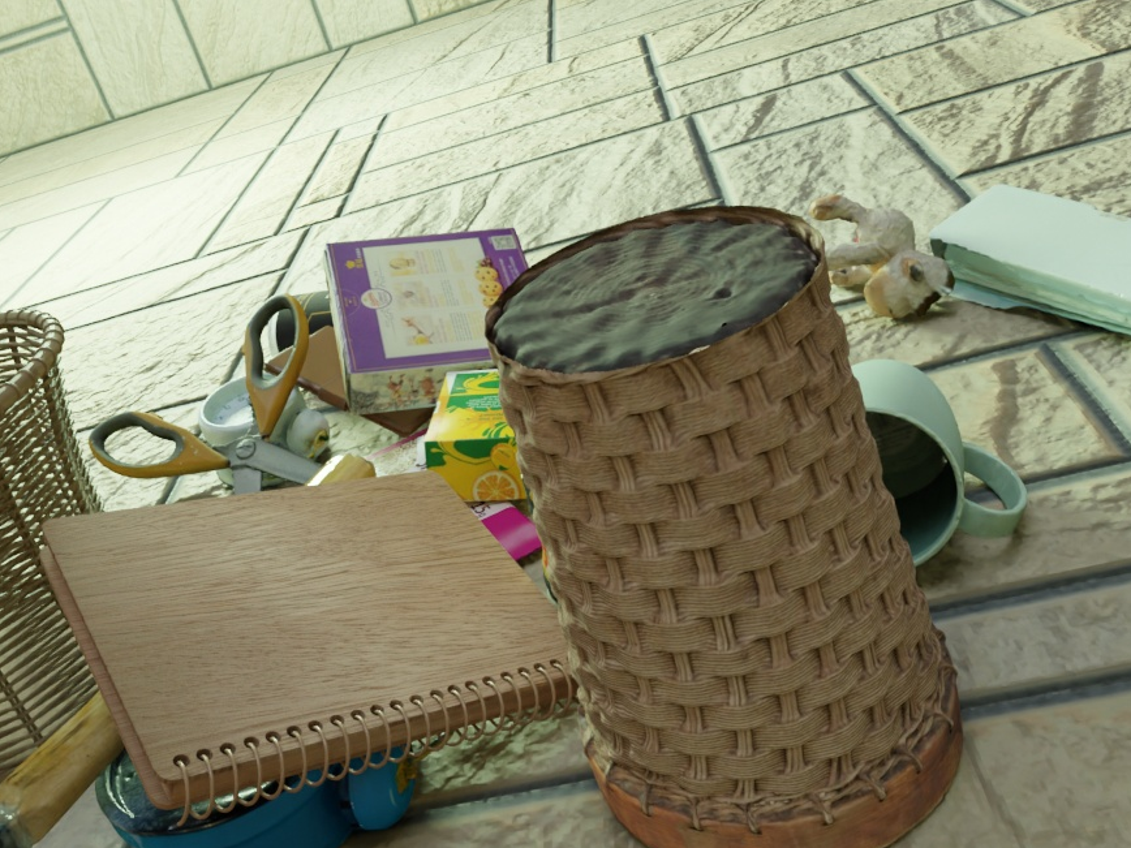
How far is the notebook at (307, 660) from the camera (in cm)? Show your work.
Edges: (89, 670), (531, 582)
True span ≈ 20.4 cm
Span in pixels = √((531 − 89)² + (670 − 582)²) = 451 px
Focal length ≈ 1200 px
Depth = focal length × true span ÷ span in pixels = 1200 × 20.4 ÷ 451 = 54.3 cm
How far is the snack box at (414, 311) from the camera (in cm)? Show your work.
Edges: (326, 267), (527, 267)
True span ≈ 14.3 cm
Span in pixels = 527 − 326 = 201 px
Depth = focal length × true span ÷ span in pixels = 1200 × 14.3 ÷ 201 = 85.4 cm
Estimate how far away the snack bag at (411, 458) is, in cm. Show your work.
Edges: (376, 450), (538, 554)
True span ≈ 11.9 cm
Span in pixels = √((538 − 376)² + (554 − 450)²) = 193 px
Depth = focal length × true span ÷ span in pixels = 1200 × 11.9 ÷ 193 = 74.0 cm
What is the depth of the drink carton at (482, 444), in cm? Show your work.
Edges: (475, 370), (475, 502)
True span ≈ 8.2 cm
Span in pixels = 502 − 370 = 132 px
Depth = focal length × true span ÷ span in pixels = 1200 × 8.2 ÷ 132 = 74.5 cm
